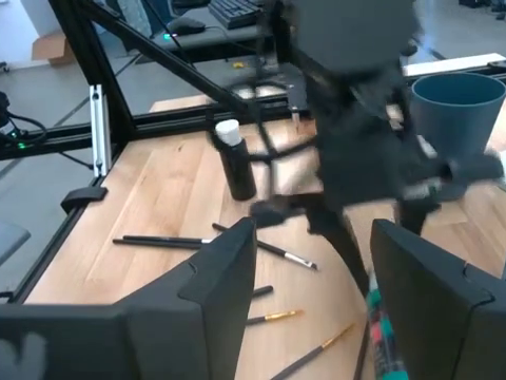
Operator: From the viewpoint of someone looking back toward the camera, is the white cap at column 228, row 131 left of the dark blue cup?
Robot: no
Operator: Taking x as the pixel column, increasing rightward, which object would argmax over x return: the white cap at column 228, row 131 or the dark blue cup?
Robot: the dark blue cup
